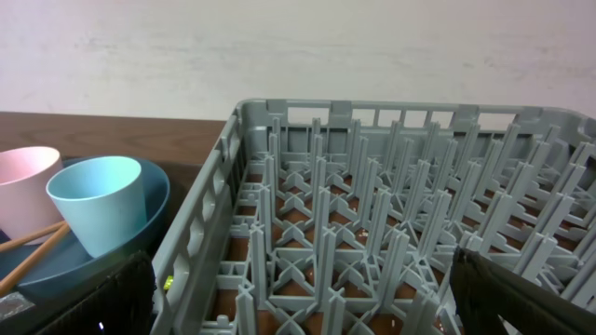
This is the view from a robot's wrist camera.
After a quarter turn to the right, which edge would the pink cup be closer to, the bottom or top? top
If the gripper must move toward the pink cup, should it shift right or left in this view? left
